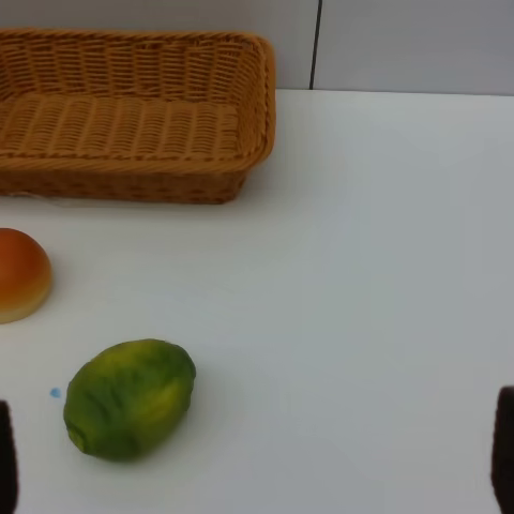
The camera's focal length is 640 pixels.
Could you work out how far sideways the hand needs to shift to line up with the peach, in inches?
6.4 to the left
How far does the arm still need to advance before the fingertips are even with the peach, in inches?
12.3
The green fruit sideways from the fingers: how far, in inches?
2.4 to the left
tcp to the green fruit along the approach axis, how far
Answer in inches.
8.1
